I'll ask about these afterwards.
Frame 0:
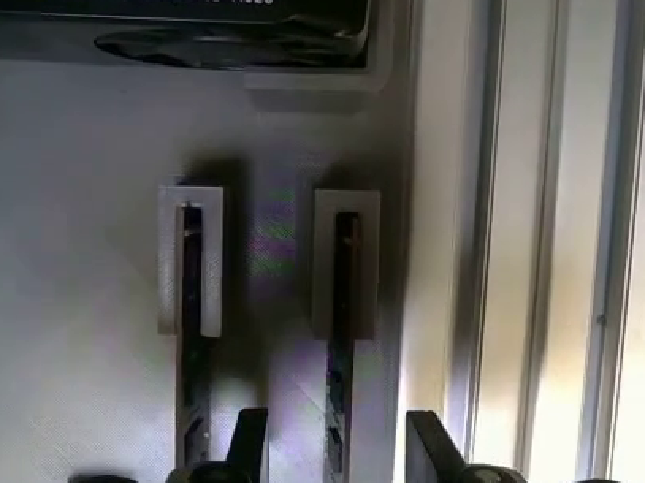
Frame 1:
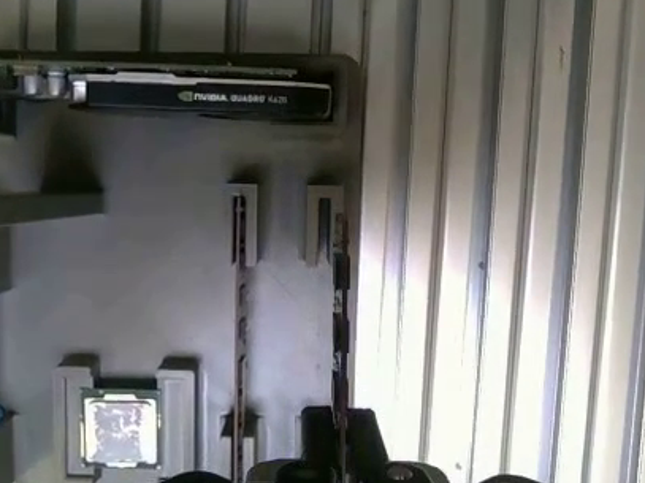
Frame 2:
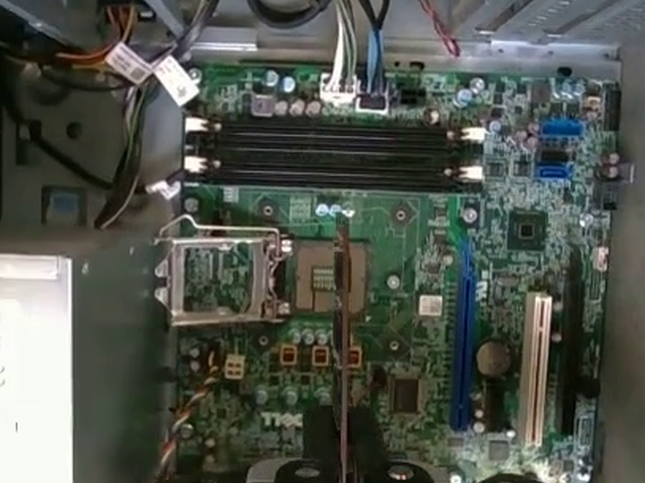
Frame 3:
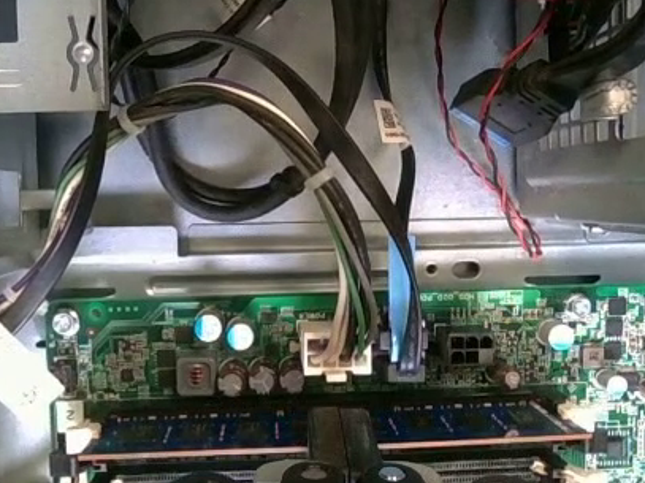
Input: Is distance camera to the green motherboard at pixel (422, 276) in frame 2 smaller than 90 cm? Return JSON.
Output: {"answer": true}
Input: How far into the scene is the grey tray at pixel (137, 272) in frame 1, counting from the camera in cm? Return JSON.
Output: {"answer_cm": 28.5}
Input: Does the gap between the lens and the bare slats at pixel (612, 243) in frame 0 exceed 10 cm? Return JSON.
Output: {"answer": true}
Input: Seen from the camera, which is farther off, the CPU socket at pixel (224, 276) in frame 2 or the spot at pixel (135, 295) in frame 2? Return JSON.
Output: {"answer": "CPU socket at pixel (224, 276) in frame 2"}
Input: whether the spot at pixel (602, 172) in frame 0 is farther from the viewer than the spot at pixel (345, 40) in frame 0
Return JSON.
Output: {"answer": true}
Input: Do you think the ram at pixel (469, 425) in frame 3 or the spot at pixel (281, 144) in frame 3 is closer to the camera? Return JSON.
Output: {"answer": "spot at pixel (281, 144) in frame 3"}
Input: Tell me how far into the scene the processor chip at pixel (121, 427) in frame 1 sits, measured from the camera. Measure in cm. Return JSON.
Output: {"answer_cm": 28.0}
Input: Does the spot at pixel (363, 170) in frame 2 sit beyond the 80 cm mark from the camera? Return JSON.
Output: {"answer": false}
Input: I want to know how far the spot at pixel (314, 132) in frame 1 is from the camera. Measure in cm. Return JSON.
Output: {"answer_cm": 28.2}
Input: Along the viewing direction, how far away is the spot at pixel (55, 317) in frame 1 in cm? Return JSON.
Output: {"answer_cm": 28.5}
